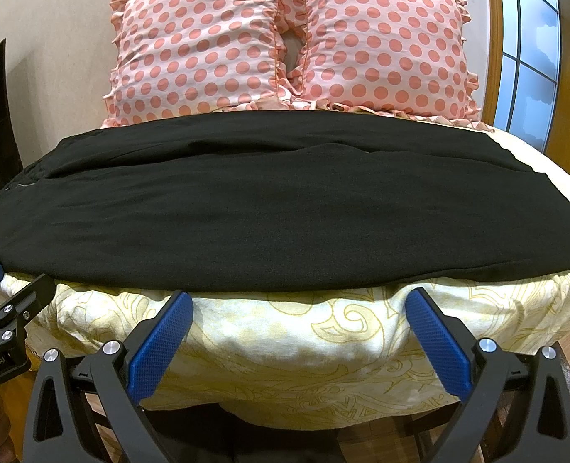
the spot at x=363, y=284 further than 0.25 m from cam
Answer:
nope
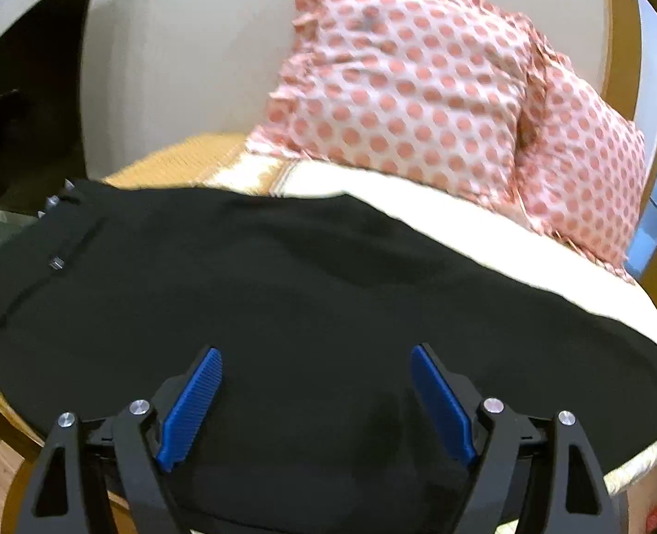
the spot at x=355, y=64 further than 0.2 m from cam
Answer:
yep
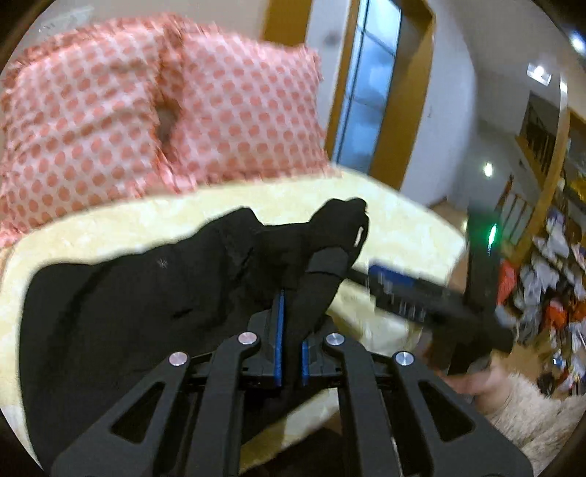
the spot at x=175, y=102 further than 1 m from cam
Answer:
nope
